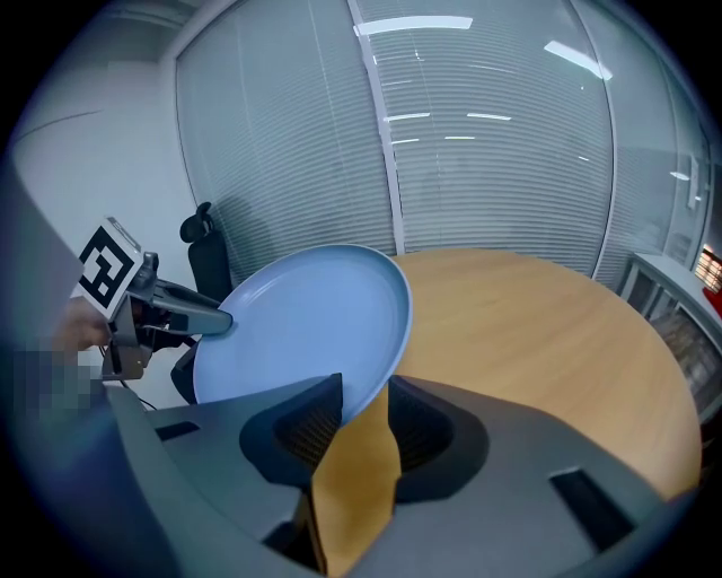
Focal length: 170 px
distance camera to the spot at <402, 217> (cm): 61.9
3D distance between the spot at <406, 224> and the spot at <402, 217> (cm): 3.7
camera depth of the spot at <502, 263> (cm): 45.3
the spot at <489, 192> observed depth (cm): 50.6
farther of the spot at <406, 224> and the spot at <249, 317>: spot at <406, 224>
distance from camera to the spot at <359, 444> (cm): 15.6
